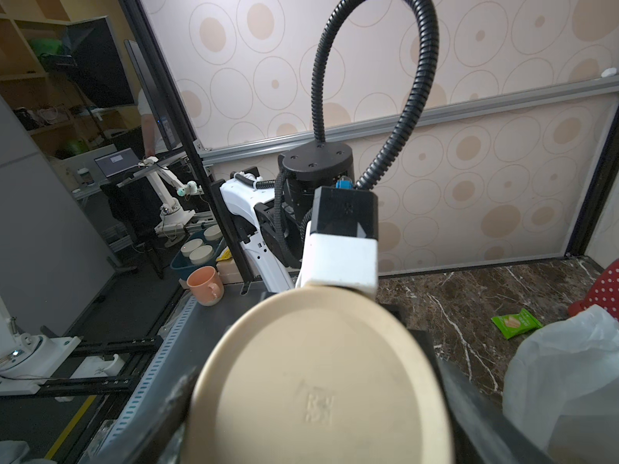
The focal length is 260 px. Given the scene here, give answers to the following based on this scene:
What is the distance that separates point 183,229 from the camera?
1329mm

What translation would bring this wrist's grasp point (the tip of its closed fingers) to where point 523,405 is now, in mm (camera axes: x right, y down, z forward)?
(232, 128, 182)

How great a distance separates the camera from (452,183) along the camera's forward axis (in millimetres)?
694

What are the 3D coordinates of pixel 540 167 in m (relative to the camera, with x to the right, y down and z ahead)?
(0.600, -0.156, 0.650)

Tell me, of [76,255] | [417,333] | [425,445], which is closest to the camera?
[425,445]

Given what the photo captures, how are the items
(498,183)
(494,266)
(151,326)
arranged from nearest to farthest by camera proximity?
(498,183) → (494,266) → (151,326)

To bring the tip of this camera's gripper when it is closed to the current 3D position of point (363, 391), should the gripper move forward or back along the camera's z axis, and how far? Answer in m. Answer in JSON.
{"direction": "back", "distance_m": 0.025}

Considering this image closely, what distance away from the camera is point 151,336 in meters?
0.790

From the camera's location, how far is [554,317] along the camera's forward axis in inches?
22.95

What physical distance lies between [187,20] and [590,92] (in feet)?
2.876

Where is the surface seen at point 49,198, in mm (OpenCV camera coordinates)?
(-2066, -252, 2140)

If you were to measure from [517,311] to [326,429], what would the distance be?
759 mm

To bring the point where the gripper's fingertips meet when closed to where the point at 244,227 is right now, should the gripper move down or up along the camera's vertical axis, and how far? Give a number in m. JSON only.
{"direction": "up", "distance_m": 0.059}

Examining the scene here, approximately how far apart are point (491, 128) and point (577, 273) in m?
0.433

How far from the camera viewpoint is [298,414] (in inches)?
2.74

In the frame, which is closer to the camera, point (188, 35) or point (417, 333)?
point (417, 333)

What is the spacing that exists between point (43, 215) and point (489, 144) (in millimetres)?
2876

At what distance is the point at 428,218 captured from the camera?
0.753m

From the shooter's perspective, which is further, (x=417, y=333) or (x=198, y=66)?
(x=198, y=66)

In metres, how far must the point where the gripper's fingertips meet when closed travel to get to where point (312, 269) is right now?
0.038

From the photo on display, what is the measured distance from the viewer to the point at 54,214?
215.1cm

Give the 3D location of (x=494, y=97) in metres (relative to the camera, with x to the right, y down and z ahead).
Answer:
(0.420, -0.284, 0.570)

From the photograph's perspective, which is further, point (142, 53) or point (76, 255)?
point (76, 255)

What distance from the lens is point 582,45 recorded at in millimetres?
518

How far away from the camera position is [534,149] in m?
0.630

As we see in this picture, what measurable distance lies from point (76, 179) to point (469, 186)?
126.70 inches

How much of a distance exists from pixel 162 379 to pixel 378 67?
0.882 m
